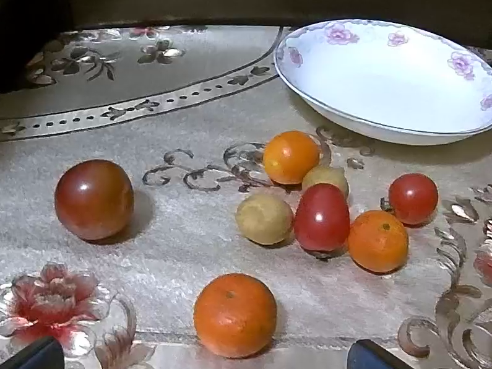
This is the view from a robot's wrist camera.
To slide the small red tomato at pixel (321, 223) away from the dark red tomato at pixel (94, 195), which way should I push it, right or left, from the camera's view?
right

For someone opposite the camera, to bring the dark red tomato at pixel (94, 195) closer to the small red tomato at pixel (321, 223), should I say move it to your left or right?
left

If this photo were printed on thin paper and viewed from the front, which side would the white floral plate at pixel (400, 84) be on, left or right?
right

